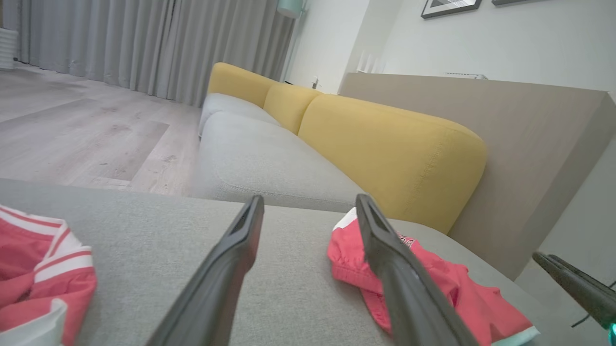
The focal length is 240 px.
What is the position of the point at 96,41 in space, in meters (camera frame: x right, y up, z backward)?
(-2.409, 1.631, -2.520)

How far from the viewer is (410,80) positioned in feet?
4.148

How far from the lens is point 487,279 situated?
0.471 metres

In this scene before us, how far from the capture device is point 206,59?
3012 mm

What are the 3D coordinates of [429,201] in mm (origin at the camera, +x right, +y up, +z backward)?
(407, -58, -787)

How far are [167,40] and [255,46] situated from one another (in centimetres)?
106.7

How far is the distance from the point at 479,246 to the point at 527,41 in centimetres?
97.3

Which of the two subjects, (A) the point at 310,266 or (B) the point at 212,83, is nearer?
(A) the point at 310,266

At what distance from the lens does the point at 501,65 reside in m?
1.102

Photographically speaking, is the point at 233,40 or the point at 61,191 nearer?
the point at 61,191

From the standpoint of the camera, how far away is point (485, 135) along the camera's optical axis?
0.884m

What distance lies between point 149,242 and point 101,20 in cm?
364.8

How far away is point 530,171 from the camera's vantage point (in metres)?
0.743

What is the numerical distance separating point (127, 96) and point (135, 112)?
0.673m

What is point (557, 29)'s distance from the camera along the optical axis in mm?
914

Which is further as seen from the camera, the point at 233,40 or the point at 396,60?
the point at 233,40

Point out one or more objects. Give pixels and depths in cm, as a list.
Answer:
- yellow backrest (384, 143): 90.5 cm

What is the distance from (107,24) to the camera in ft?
8.276
